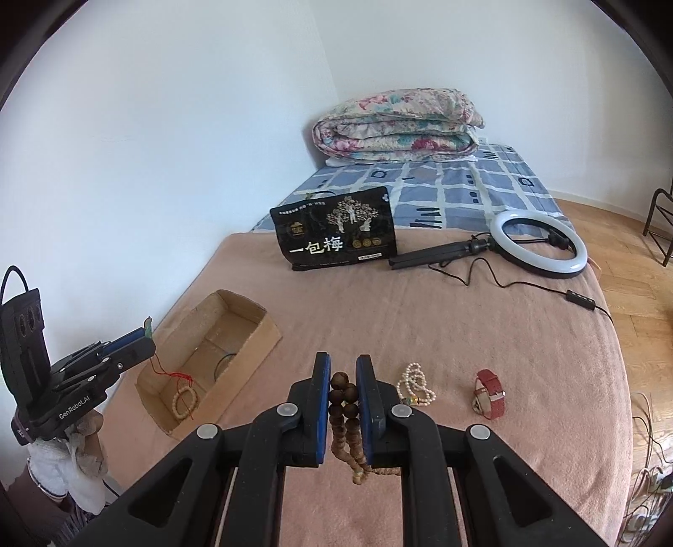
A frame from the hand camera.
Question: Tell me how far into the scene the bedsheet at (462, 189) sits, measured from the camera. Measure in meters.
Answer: It's about 0.723 m away.

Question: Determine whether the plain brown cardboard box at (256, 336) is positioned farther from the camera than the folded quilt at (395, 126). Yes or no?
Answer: No.

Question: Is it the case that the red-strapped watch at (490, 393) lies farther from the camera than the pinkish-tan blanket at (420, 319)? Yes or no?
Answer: No.

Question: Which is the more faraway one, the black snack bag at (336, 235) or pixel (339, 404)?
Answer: the black snack bag at (336, 235)

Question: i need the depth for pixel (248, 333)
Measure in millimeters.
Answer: 447 mm.

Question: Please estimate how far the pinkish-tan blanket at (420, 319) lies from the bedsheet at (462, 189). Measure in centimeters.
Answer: Close to 56.9 cm.

